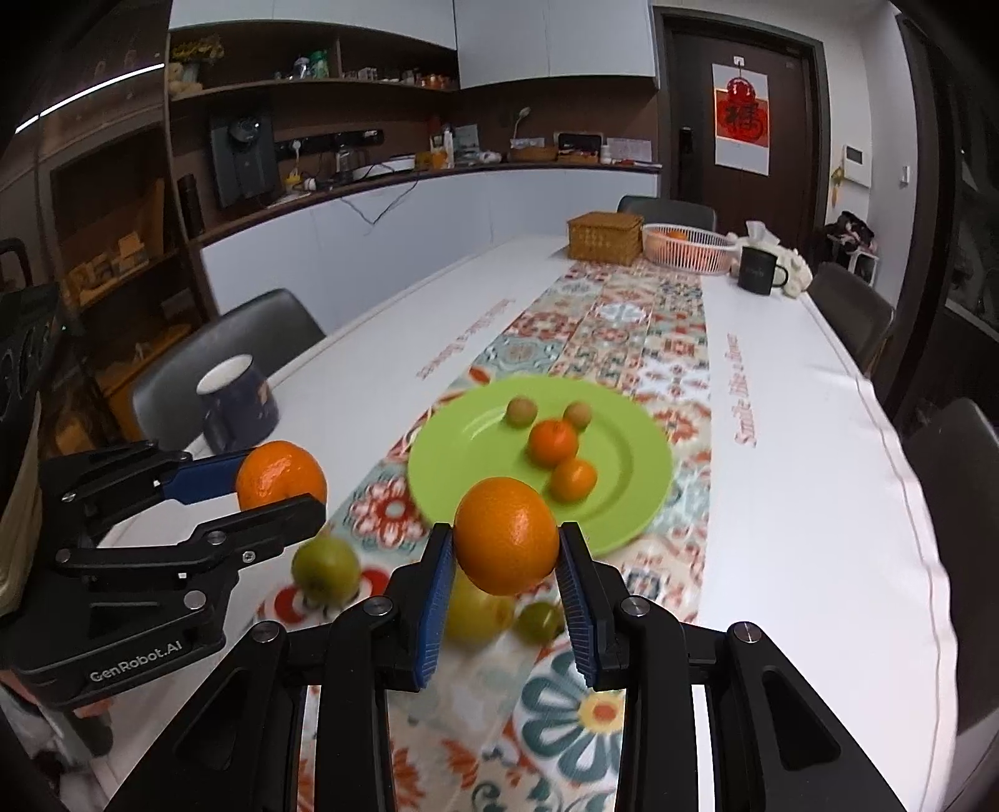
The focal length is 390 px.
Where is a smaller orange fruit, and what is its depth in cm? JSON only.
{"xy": [553, 441], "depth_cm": 30.2}
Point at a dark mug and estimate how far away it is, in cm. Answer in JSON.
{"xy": [241, 407], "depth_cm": 34.8}
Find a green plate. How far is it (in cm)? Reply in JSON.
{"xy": [466, 443], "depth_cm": 34.6}
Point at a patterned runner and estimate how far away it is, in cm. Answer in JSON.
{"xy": [507, 728], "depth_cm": 16.7}
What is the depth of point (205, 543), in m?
0.08
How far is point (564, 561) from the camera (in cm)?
9.8
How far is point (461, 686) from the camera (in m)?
0.19
